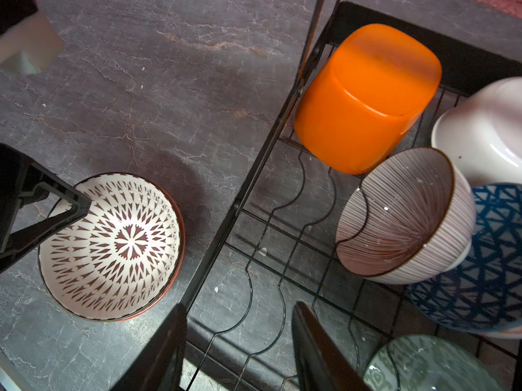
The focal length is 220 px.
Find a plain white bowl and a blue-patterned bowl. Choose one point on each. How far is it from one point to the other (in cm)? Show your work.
Plain white bowl: pixel (494, 134), depth ≈ 19.2 cm
Blue-patterned bowl: pixel (492, 298), depth ≈ 18.4 cm
Gap across the image ≈ 13.0 cm
Depth gap = 19.2 − 18.4 = 0.8 cm
Distance = √(gap across the image² + depth gap²) = √(13.0² + 0.8²) = 13.0 cm
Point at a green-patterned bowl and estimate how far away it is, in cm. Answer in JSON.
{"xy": [433, 366], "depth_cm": 18.4}
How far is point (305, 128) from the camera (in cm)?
23.3
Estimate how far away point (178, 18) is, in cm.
34.0
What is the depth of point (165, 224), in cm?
22.0
